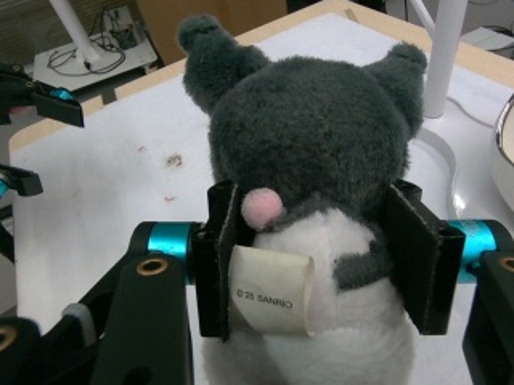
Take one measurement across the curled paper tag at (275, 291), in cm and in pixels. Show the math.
Real span ≈ 1.8 cm
Opposite edges: (229, 290), (310, 292)
Apparent span = √((310 − 229)² + (292 − 290)²) = 81 px
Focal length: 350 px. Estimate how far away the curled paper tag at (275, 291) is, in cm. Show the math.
Depth = focal length × real span / apparent span = 350 × 1.8 / 81 = 7.8 cm
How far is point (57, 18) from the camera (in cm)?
225.7
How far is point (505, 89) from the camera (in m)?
0.366
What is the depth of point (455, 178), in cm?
28.1
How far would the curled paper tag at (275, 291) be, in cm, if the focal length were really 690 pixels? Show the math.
Depth = focal length × real span / apparent span = 690 × 1.8 / 81 = 15.3 cm
